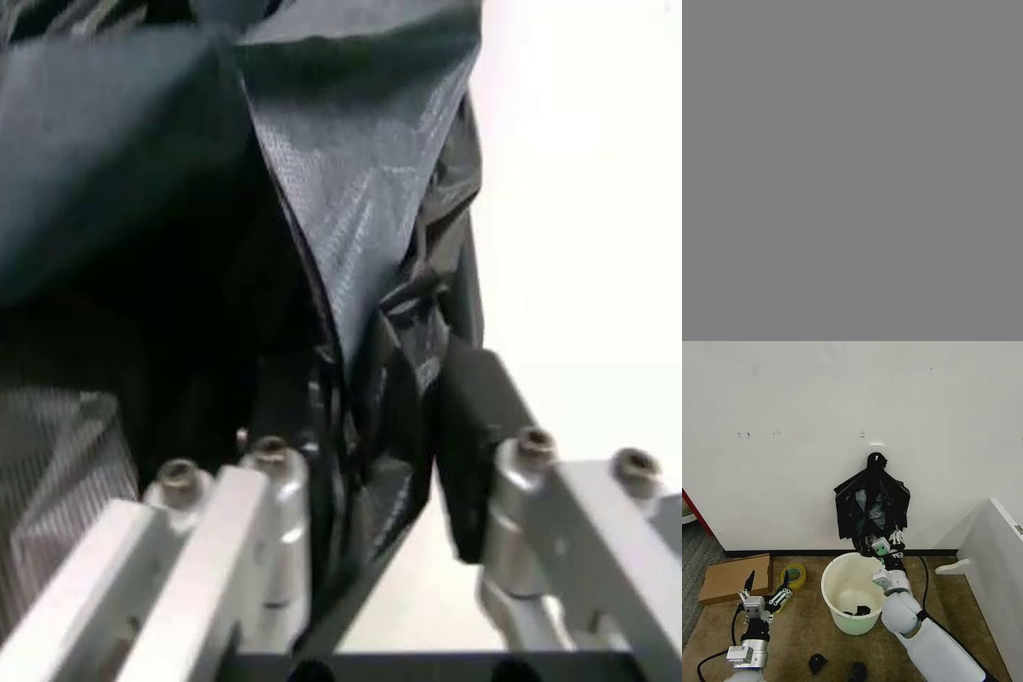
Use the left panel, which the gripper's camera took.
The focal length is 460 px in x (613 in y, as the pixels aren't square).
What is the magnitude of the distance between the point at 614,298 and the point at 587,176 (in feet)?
0.22

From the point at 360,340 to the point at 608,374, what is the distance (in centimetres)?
28.4

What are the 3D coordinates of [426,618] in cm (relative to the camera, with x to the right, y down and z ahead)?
(6.7, 16.4, 36.6)

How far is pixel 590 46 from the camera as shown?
275 mm

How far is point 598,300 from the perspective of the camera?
315mm

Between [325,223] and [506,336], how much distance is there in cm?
23.6

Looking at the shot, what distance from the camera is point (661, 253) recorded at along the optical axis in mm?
311

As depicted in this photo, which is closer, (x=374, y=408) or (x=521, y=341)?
(x=374, y=408)

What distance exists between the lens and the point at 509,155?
0.28 metres

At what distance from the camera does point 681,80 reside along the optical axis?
28.6 centimetres

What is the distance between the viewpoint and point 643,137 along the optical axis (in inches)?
11.47

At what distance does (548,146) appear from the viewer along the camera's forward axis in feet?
0.94

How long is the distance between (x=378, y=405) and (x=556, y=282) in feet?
0.79

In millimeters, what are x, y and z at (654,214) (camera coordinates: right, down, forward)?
(201, -61, 304)

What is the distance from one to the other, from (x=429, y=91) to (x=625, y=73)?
0.23 metres

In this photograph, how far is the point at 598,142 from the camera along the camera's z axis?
0.949ft

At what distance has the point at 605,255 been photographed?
30.7 centimetres

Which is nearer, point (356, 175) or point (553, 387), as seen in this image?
point (356, 175)

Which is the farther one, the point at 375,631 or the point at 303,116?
the point at 375,631

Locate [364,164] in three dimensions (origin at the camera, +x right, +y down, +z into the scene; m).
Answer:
(0.006, -0.032, 0.112)
